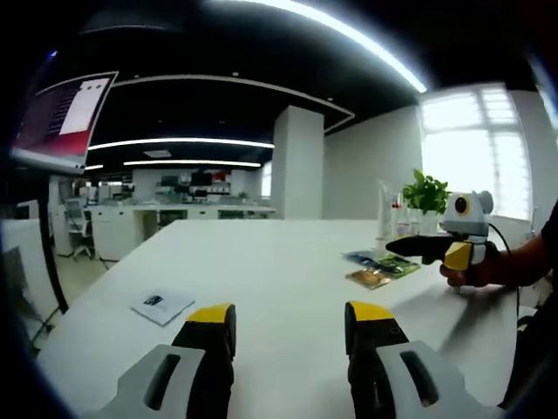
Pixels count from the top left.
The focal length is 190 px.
Find the distance between the spot at (334, 107) and the camera. (Unit: feet) A rough figure will do.
9 ft
Which is closer to where the photo was taken from, the spot at (219, 209) or the spot at (335, 125)?
the spot at (219, 209)
depth check: the spot at (252, 161) beyond the spot at (170, 186)? Reply YES or NO.
YES
How far is the spot at (158, 190) from me, looking through this camera? (Unit: feet) A rough figure will do.
13 ft
Find the distance between the spot at (196, 261) and the camera. (Unit: feet) A rough figure will do.
1 ft
Please determine how far apart the spot at (334, 107) and the spot at (196, 261) are. (Unit: feet) A rough figure will do.
11 ft
what is distance between the spot at (158, 190) and the spot at (219, 209)
(Unit: feet) A rough figure will do.
11 ft
So how far is the spot at (170, 186) from the spot at (252, 161)? (Unit: feet) A rough figure will do.
8 ft
